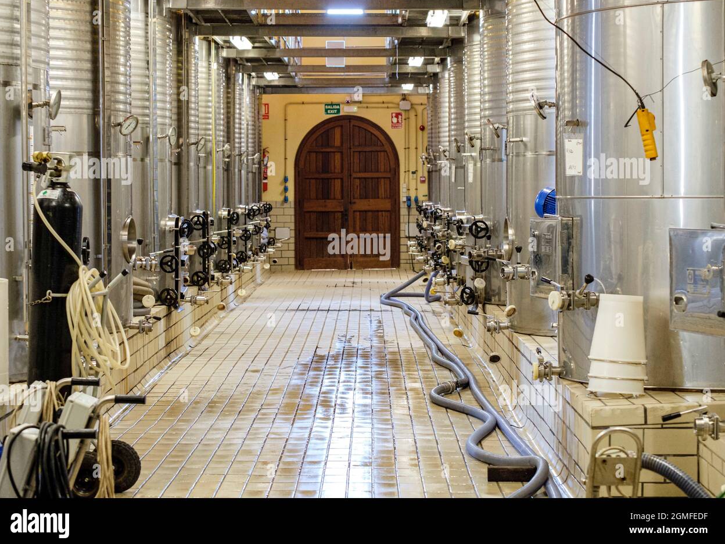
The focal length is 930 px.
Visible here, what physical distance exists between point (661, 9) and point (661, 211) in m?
0.99

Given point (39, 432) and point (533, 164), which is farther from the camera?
point (533, 164)

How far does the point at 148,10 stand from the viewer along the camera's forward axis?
858cm

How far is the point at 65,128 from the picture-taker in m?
6.37

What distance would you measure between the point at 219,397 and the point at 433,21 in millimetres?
5867

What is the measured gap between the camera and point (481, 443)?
5.49m

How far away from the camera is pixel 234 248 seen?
1339 centimetres

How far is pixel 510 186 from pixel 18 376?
3.99 m

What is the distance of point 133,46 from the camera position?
8313 millimetres

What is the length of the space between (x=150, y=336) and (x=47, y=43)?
2792mm

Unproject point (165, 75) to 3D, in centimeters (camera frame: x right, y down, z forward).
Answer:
(-195, -194, 919)

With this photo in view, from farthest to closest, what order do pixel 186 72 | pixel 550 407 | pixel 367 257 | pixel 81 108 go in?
pixel 367 257 → pixel 186 72 → pixel 81 108 → pixel 550 407

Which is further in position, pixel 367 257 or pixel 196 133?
pixel 367 257

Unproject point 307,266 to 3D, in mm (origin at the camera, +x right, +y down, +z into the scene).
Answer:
(-1155, -116, 19574)

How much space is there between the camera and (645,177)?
4548mm

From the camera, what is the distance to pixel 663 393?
4.50 metres

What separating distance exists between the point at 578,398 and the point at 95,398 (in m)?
2.27

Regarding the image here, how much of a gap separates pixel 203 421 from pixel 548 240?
2546 millimetres

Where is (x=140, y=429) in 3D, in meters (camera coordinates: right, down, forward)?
(-1.40, 0.99, 5.86)

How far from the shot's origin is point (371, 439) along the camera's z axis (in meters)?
5.66

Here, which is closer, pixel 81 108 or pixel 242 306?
pixel 81 108

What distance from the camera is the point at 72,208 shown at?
4592 millimetres
